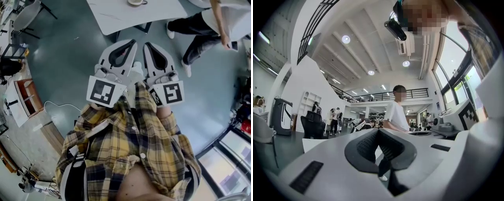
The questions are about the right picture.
From where the picture was taken, the spot at pixel 364,74 is about 6.11 meters away.
Of the two, the spot at pixel 349,86 and the spot at pixel 374,62, the one nearest the camera is the spot at pixel 374,62.
The estimated depth of the spot at pixel 345,105 from the camera is 4.91 meters.
The real-world distance between the spot at pixel 345,105 and the spot at pixel 364,74 is approximately 3.70 meters.
The range from the camera to the spot at pixel 426,97 is 3.44 meters.
In this image, the depth of the spot at pixel 411,111 is roughly 5.77 meters.
